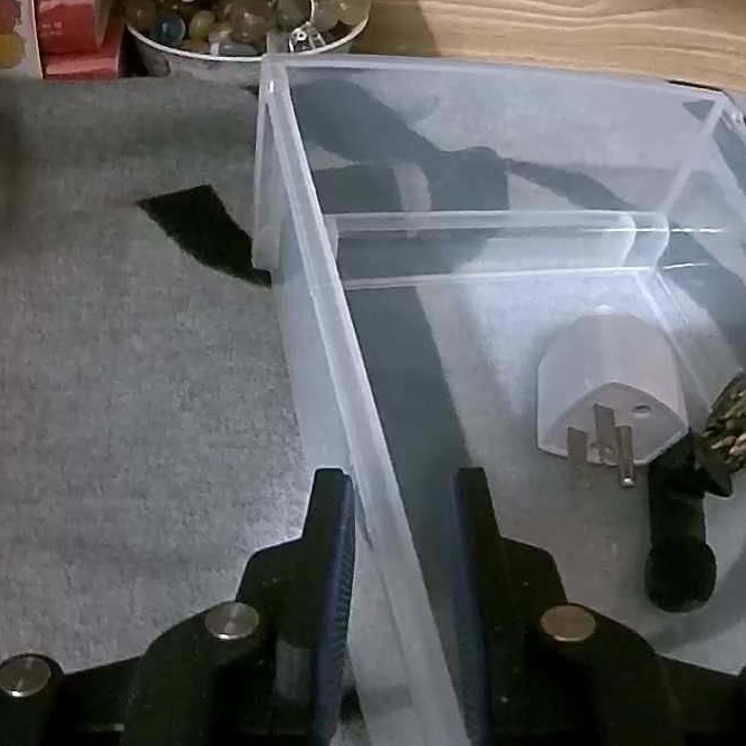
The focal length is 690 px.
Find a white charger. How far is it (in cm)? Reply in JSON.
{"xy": [606, 375], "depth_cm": 16.7}
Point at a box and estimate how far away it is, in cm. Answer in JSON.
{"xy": [446, 213], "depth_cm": 22.5}
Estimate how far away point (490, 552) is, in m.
0.093
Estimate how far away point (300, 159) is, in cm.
14.7
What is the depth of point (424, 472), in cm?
18.5
